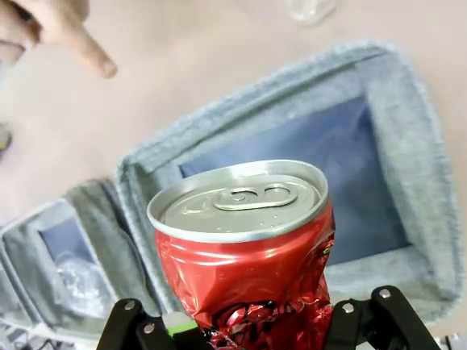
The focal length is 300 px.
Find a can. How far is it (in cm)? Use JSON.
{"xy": [246, 230], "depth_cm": 9.9}
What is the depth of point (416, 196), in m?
0.199
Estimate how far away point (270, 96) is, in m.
0.218
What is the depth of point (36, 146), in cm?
40.3
